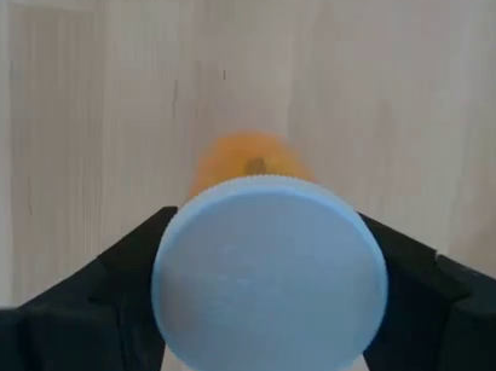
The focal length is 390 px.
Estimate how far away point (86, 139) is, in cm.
19.9
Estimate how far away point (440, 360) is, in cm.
6.2
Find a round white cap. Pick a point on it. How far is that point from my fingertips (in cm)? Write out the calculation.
Where the fingertips would meet: pixel (254, 222), depth ≈ 10.9 cm
Round white cap: pixel (270, 282), depth ≈ 6.8 cm
Ahead = object depth − fingertip depth = 6.8 − 10.9 = -4.1 cm
Right of the fingertips ≈ -0.1 cm
Down from the fingertips ≈ 0.4 cm
Total distance = √(ahead² + right² + down²) = √((-4.1)² + (-0.1)² + 0.4²) = 4.1 cm
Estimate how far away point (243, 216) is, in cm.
6.7
